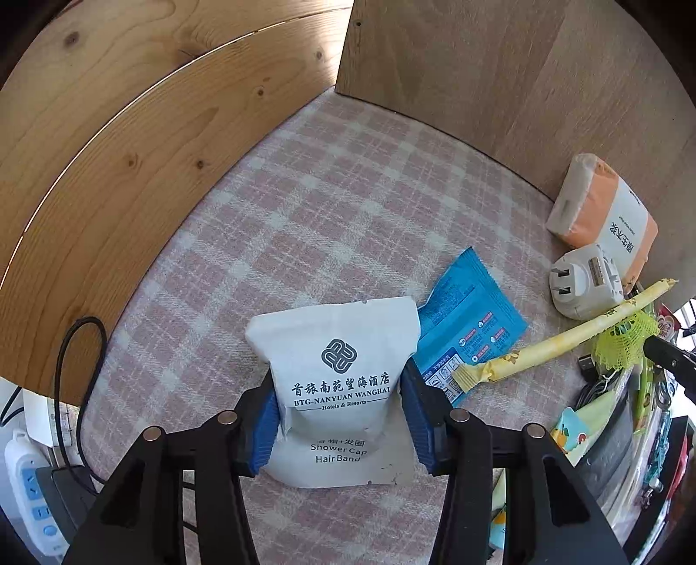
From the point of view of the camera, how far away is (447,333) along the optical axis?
136 millimetres

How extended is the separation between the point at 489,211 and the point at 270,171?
163 millimetres

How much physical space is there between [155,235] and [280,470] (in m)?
0.165

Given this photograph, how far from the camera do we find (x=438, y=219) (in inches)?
6.47

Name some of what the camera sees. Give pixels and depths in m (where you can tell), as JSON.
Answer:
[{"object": "blue sachet", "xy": [469, 330]}, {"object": "white shower-cap packet", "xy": [339, 391], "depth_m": 0.102}]

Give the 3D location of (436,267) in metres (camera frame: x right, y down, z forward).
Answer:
(0.055, -0.017, 0.152)

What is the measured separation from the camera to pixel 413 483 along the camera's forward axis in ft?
0.361

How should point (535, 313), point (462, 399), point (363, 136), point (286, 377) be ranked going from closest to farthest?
point (286, 377) < point (462, 399) < point (535, 313) < point (363, 136)

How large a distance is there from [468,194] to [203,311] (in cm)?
19.5

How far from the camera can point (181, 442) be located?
2.42 inches

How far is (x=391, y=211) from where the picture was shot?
0.163 m

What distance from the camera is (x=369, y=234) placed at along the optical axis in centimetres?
15.5

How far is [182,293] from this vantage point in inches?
5.29

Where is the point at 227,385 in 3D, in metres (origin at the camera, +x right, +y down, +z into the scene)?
(-0.059, 0.046, 0.121)

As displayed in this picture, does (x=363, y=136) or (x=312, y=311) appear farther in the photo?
(x=363, y=136)

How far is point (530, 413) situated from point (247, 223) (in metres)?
0.211

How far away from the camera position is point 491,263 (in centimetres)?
15.6

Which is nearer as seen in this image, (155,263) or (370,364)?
(370,364)
